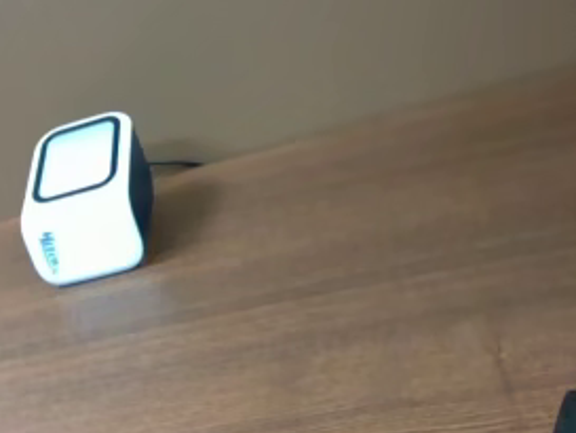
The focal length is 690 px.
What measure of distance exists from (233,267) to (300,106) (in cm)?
20.2

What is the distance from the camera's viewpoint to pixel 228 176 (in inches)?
24.05

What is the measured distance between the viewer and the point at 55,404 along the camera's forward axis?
0.408m

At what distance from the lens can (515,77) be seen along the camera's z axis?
620 millimetres

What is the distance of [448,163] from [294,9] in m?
0.186

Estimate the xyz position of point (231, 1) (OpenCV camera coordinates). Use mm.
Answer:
(-49, -184, 573)

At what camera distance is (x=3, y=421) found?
407 millimetres

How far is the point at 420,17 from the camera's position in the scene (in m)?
0.590

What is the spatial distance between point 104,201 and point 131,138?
6.7 cm

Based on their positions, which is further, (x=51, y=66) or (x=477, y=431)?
(x=51, y=66)

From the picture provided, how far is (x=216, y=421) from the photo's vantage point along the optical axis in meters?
0.363

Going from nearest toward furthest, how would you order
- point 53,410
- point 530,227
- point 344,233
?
point 53,410 → point 530,227 → point 344,233

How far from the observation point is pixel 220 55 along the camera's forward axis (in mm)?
597

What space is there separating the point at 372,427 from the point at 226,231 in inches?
9.02

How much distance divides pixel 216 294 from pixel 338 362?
0.374 ft

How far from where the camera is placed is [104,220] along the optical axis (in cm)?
49.8

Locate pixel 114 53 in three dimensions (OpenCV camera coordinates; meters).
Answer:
(-0.155, -0.145, 0.592)

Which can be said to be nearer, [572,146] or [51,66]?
[572,146]

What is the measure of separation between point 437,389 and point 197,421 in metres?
0.124

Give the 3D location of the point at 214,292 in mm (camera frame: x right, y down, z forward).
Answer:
(-51, 51, 463)

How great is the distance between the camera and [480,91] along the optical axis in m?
0.614

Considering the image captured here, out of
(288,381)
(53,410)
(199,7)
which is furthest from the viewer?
(199,7)

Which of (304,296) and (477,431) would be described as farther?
(304,296)
